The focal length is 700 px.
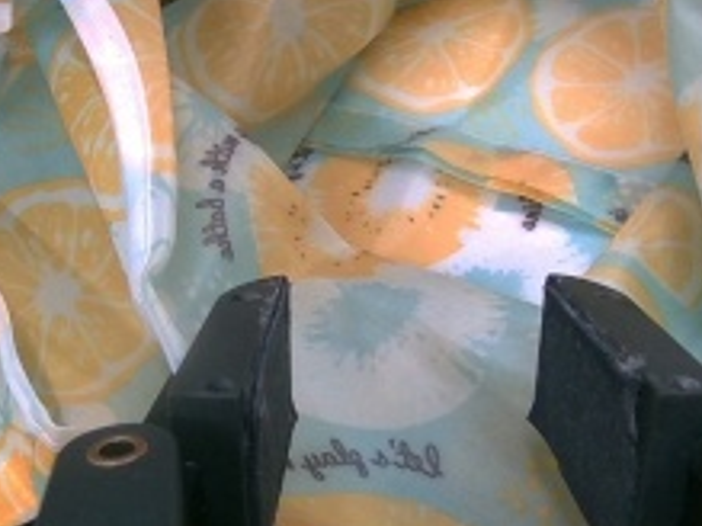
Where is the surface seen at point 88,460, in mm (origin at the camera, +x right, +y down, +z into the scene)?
(-25, 19, 67)

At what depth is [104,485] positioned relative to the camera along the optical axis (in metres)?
0.062

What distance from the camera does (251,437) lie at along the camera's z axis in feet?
0.242

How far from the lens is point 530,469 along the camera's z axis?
108 mm

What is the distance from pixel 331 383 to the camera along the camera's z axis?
128 mm

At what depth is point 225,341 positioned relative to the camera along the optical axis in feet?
0.280

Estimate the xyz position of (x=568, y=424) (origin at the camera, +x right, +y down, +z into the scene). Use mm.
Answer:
(29, 22, 91)

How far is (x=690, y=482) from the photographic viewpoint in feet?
0.229

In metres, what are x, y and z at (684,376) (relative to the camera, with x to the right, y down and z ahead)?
(0.035, 0.012, 0.071)

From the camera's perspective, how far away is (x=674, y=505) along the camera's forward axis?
0.234 ft

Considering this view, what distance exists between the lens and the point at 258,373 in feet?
0.257

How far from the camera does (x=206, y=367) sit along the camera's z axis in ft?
0.258
